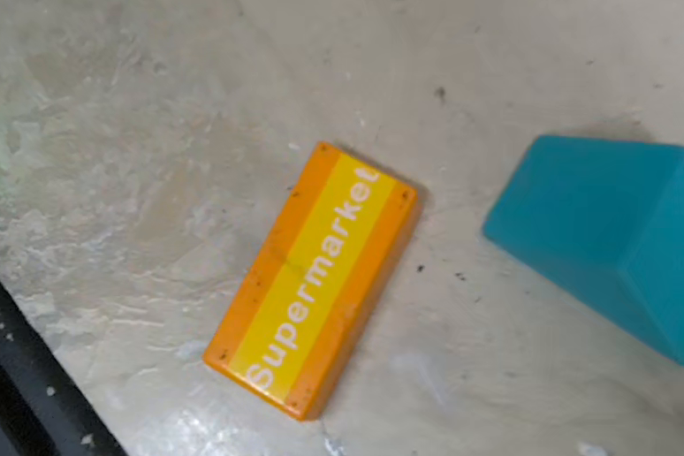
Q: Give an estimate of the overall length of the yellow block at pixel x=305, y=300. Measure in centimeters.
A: I'd guess 5.7 cm.
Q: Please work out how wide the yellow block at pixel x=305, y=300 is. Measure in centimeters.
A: Approximately 3.0 cm.
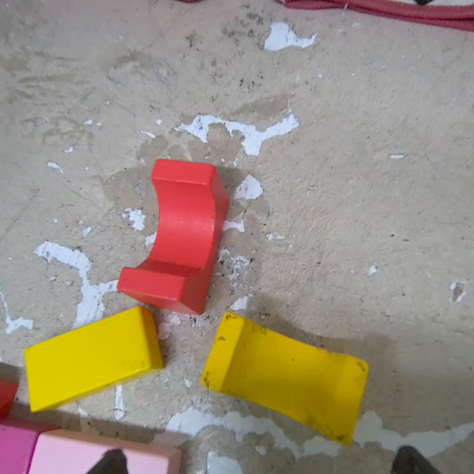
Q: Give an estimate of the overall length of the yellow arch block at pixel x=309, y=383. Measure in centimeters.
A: I'd guess 5.7 cm.
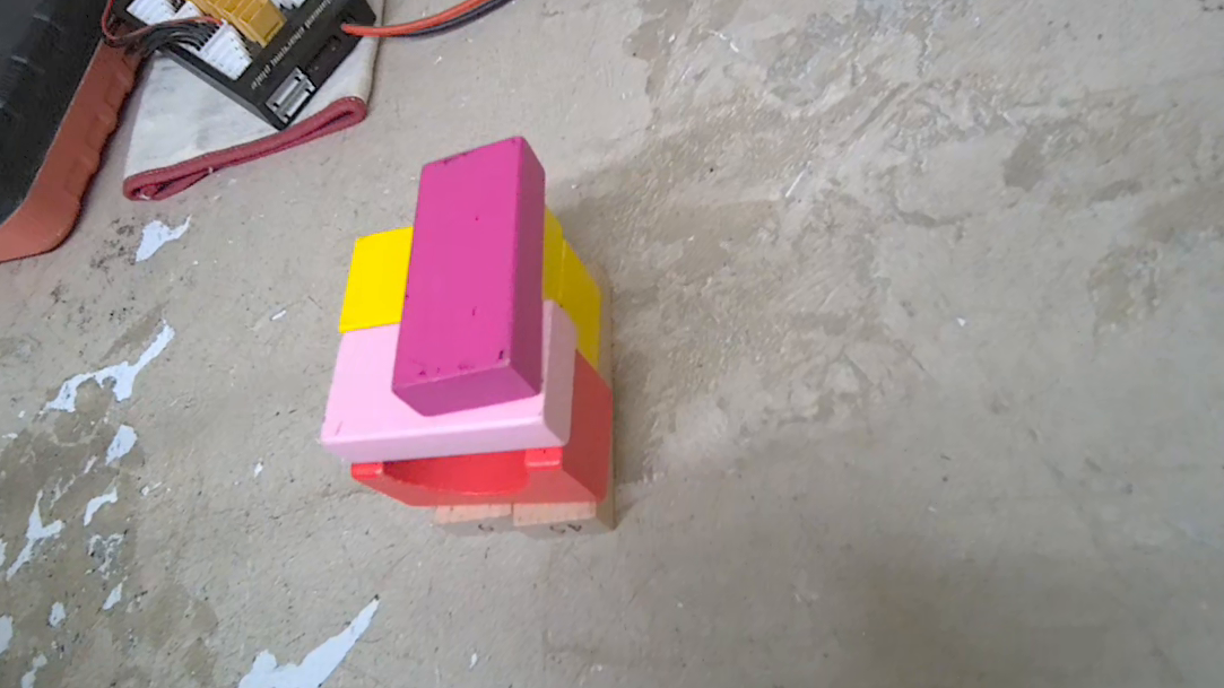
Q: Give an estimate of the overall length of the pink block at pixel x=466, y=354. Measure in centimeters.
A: I'd guess 6.1 cm.
